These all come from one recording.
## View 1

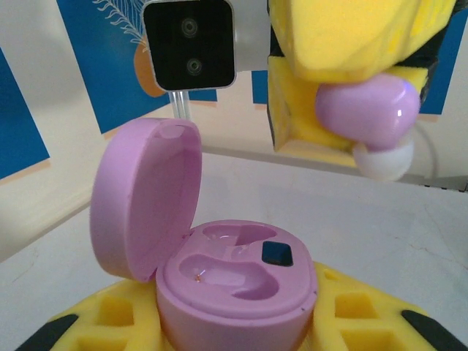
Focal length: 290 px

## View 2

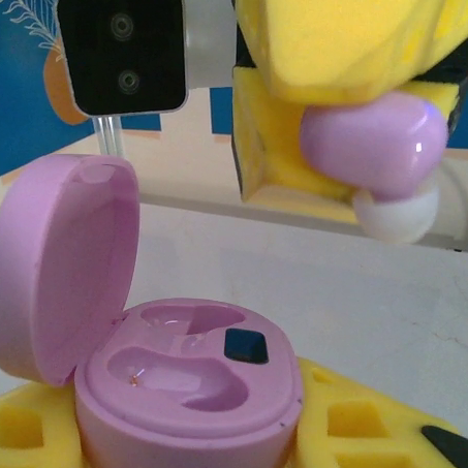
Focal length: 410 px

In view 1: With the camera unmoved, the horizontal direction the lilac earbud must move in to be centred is left.
